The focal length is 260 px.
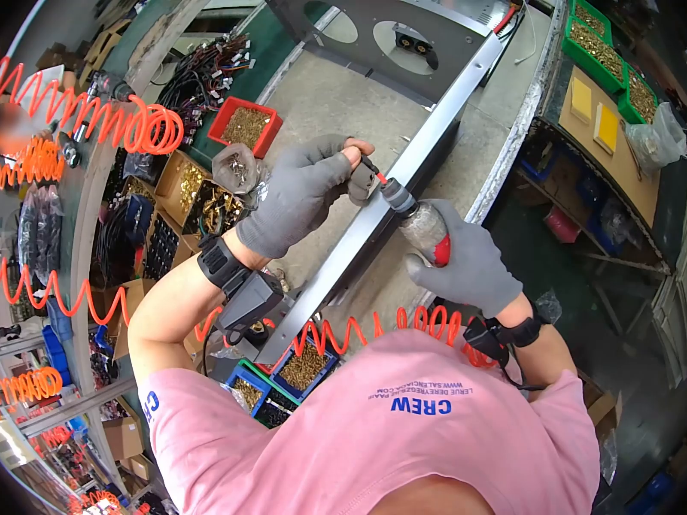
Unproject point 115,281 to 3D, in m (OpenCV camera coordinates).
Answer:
(-0.777, 0.085, 0.644)

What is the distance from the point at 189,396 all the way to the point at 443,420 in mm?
232

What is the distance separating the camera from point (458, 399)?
223mm

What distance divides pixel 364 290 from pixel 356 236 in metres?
0.343

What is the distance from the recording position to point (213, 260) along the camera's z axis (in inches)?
8.80

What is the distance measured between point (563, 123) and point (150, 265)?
1.248 m

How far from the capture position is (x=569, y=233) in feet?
3.084

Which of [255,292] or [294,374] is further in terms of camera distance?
[294,374]

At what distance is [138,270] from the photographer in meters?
0.679

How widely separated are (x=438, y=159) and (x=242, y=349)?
1.711ft

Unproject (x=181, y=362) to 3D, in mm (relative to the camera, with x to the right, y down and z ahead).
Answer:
(-173, 113, 226)

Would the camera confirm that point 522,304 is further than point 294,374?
No

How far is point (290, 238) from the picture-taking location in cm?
23.9

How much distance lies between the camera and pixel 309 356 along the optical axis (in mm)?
598

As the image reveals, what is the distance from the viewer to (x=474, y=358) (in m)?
0.332

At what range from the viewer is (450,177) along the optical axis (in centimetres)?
52.6

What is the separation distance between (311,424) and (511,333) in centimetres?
23.5

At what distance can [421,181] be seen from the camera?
1.746 feet

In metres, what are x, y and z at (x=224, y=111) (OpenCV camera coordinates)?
(-0.336, -0.405, 0.600)

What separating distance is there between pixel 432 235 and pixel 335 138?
0.128 metres
